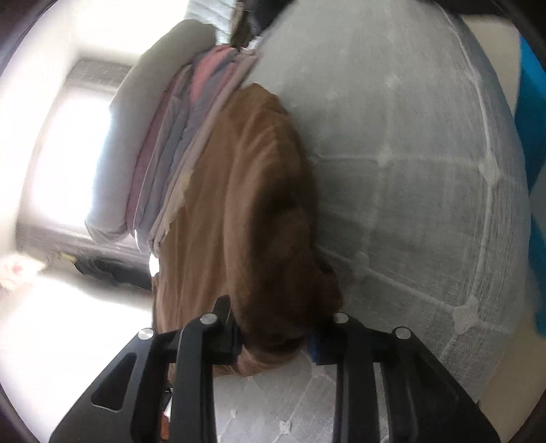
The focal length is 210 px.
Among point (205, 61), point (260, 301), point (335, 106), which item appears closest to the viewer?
point (260, 301)

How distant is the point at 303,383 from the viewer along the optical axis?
0.134 m

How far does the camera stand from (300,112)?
0.226 meters

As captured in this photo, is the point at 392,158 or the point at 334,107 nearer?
the point at 392,158

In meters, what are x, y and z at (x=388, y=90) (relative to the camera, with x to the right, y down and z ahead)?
(0.094, -0.112, 0.125)

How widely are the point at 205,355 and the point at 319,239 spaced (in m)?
0.123

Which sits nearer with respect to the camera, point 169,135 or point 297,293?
point 297,293

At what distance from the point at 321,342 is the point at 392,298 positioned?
0.188ft

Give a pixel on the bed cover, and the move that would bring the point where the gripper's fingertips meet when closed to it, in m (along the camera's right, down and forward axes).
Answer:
[410, 170], offset (0.084, -0.072, -0.021)

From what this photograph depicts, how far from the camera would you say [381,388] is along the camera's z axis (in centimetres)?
8.6

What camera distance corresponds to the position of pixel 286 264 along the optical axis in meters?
0.097

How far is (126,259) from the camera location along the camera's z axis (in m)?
2.297

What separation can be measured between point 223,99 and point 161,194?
0.438 m

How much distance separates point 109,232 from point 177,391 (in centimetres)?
97.9

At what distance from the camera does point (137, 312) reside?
1.845m

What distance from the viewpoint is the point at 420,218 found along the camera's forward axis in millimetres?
98

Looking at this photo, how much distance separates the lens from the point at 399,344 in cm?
6.1

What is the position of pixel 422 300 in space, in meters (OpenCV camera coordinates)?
(0.080, 0.039, 0.087)
